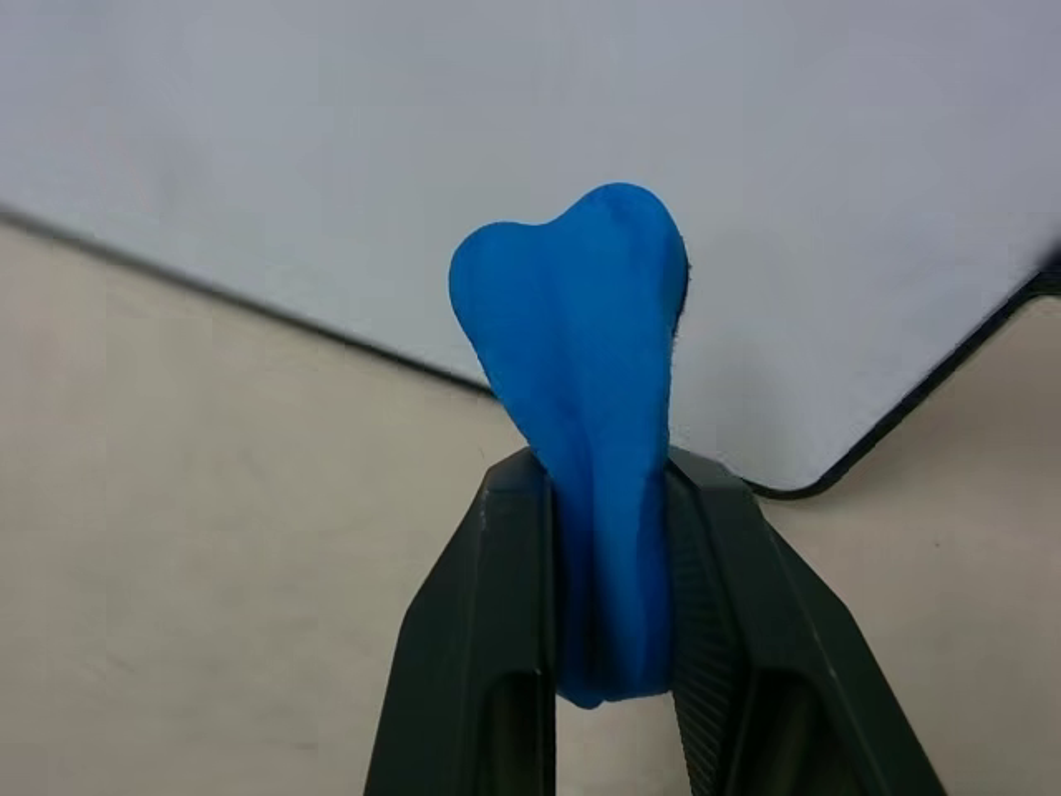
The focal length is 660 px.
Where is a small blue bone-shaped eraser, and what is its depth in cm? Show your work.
Pixel: (566, 302)
Edges: (553, 221), (671, 647)
Size in the image = sqrt((671 - 553)^2 + (647 - 221)^2) = 442 px
True size: about 5.9 cm
Depth = focal length * true size / size in the image = 660 * 5.9 / 442 = 8.8 cm
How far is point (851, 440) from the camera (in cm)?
13.4
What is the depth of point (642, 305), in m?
0.086
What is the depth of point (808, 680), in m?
0.059
